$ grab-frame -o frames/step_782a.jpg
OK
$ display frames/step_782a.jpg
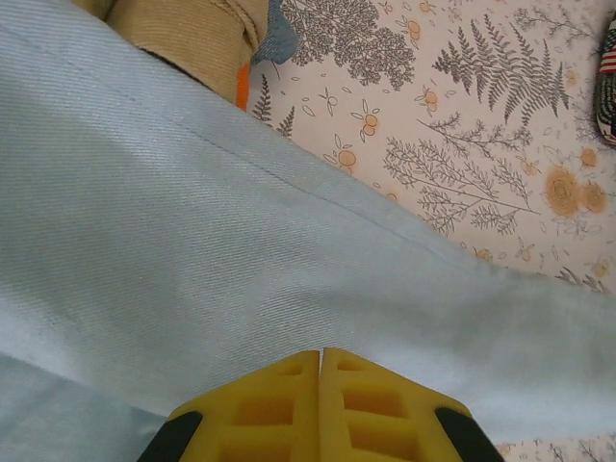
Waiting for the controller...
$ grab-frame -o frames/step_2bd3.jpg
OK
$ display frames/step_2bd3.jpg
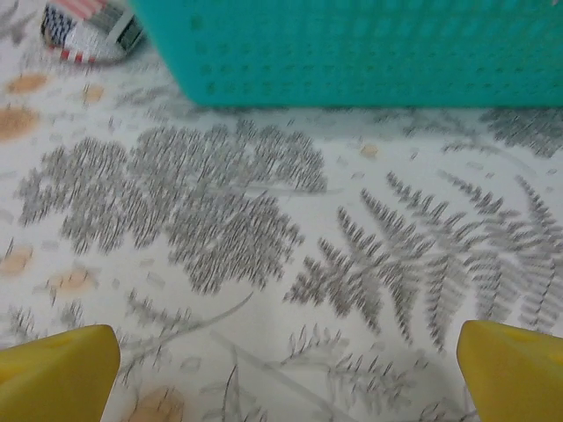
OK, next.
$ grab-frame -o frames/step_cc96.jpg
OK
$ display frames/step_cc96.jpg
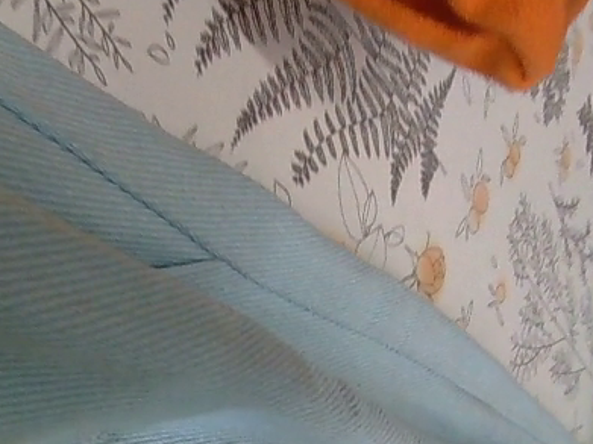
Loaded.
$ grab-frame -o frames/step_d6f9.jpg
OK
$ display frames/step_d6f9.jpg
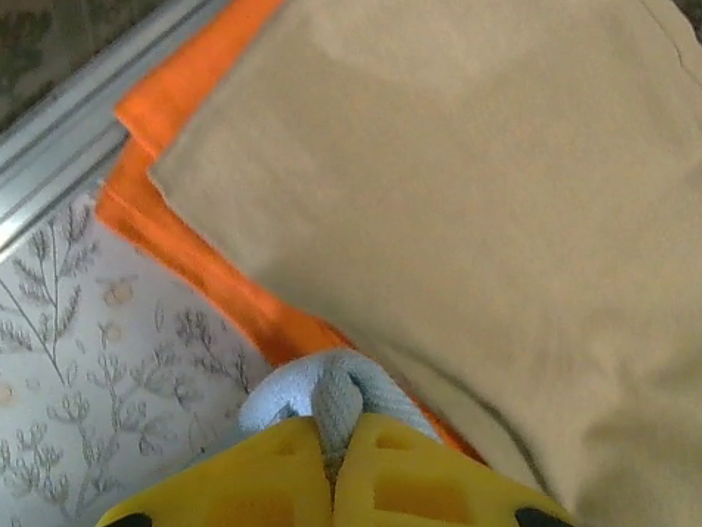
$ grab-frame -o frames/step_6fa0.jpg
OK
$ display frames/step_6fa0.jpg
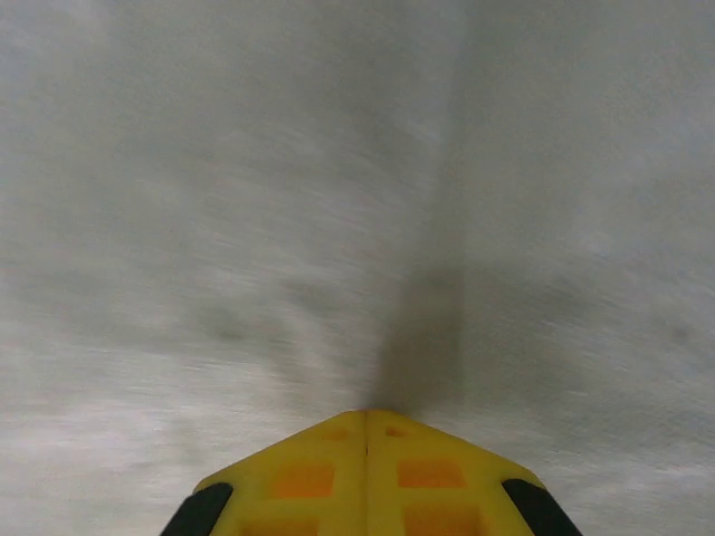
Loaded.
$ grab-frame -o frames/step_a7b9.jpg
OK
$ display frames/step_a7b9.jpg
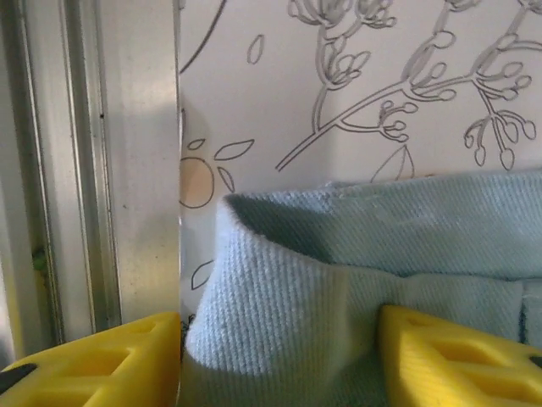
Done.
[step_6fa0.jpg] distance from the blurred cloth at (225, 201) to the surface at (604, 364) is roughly 0.081 meters
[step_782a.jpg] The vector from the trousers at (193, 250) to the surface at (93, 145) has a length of 0.058 meters.
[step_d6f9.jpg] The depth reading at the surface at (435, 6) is 0.224 meters.
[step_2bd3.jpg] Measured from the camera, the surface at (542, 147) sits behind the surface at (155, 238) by 0.045 meters.
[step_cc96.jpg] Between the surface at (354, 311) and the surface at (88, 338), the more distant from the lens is the surface at (354, 311).
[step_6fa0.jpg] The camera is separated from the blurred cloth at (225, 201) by 0.084 meters.
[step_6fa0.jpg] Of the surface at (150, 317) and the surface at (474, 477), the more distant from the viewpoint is the surface at (150, 317).
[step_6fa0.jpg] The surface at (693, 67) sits 0.065 meters from the camera.
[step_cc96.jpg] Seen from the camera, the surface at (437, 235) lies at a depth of 0.208 meters.
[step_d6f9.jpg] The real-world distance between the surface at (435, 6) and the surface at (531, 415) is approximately 0.175 meters.
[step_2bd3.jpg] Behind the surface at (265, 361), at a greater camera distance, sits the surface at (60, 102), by 0.080 meters.
